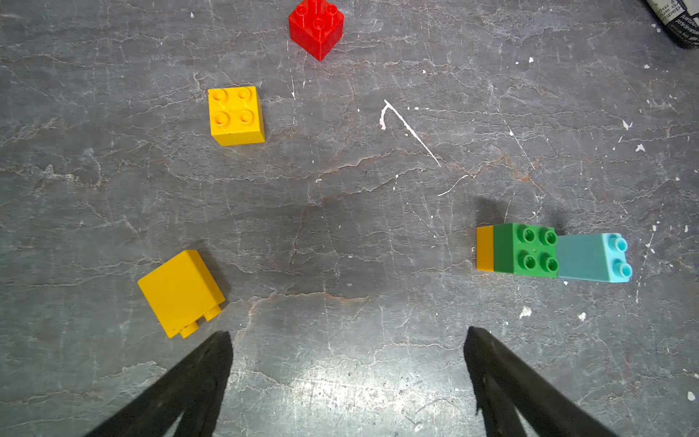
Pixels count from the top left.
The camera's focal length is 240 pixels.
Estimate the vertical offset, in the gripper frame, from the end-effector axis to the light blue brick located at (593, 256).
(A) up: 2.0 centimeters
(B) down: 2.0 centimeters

B

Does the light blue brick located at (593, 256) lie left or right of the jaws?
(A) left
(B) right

B

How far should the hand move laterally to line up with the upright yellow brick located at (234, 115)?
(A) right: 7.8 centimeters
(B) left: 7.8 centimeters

B

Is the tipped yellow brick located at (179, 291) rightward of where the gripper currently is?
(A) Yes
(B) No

B

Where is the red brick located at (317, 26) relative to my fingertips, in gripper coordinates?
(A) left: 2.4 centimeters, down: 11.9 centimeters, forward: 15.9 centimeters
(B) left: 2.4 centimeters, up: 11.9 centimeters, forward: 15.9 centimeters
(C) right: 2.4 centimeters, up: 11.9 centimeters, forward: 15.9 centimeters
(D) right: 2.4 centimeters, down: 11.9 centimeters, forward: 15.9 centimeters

B

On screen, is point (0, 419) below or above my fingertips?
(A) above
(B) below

B

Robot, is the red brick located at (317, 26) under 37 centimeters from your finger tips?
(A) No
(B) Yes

B

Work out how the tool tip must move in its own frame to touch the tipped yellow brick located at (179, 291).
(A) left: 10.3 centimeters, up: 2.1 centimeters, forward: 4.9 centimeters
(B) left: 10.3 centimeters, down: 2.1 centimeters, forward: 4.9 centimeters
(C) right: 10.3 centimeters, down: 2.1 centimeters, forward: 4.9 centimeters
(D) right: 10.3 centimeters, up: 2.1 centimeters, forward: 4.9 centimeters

B

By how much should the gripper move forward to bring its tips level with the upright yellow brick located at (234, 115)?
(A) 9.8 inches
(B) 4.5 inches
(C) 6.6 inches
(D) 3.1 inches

B

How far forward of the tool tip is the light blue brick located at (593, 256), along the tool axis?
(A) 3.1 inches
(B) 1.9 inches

A

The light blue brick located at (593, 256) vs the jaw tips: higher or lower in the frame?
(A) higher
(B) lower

A

